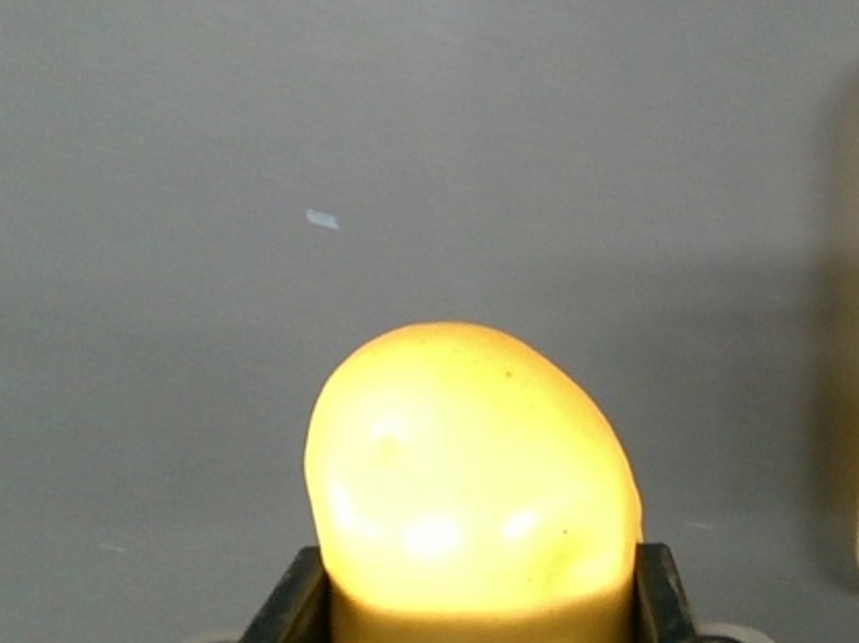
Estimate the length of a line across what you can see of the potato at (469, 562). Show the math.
Real size ≈ 5.8 cm
Edges: (329, 582), (641, 539)
Size in the image = √((641 − 329)² + (582 − 539)²) = 315 px
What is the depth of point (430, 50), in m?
0.346
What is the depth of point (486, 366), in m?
0.145
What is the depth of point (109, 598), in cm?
42.5
